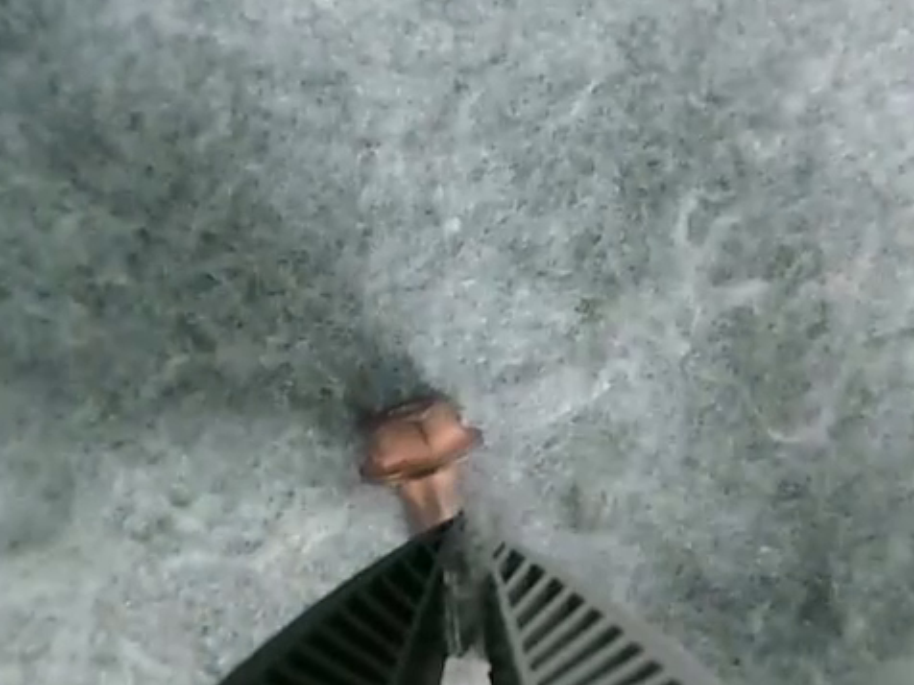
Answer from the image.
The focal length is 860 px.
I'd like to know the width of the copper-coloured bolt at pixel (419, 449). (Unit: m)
0.020m, roughly.

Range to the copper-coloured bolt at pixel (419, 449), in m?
The camera is 0.141m from the copper-coloured bolt at pixel (419, 449).

